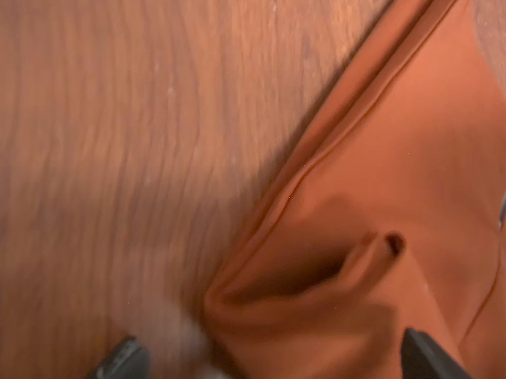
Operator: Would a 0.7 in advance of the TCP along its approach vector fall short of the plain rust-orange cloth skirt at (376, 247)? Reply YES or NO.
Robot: YES.
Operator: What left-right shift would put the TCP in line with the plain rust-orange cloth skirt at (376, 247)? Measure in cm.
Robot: right 3.8
